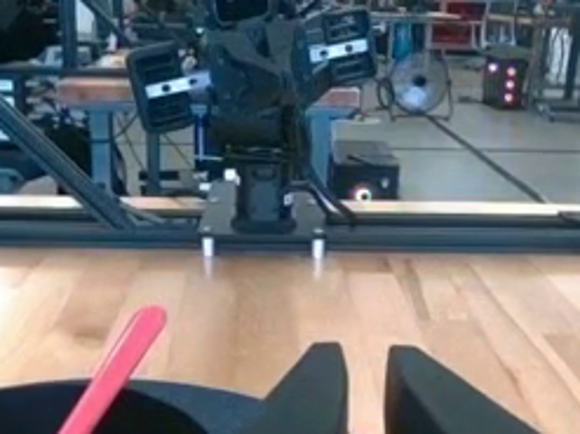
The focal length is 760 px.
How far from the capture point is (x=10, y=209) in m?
0.794

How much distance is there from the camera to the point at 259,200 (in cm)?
75.2

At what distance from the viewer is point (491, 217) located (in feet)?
2.722

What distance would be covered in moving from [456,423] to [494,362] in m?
0.477

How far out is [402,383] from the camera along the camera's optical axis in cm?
9.3

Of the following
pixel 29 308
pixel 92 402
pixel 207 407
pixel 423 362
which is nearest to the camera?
pixel 423 362

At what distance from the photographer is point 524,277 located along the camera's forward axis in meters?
0.693

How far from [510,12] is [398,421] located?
4860 mm

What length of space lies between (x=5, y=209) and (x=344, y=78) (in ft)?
1.301

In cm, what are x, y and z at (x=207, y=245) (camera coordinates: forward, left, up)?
(74.7, 8.0, -2.8)

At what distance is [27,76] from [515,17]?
3475mm

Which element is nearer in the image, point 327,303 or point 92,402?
point 92,402

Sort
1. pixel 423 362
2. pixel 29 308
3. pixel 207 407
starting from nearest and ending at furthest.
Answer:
pixel 423 362
pixel 207 407
pixel 29 308

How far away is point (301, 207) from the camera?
2.630 ft

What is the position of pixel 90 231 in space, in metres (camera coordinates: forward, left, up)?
(0.760, 0.198, -0.015)

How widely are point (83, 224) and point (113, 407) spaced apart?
16.45 inches

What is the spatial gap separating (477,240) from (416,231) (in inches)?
2.44

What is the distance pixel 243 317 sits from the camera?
1.973ft

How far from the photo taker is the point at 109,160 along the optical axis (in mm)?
1967

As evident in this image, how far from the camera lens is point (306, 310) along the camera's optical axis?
2.014 ft

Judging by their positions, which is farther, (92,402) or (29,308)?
(29,308)

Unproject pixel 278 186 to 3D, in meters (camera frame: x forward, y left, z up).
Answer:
(0.746, 0.012, 0.029)

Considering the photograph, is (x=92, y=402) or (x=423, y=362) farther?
(x=92, y=402)
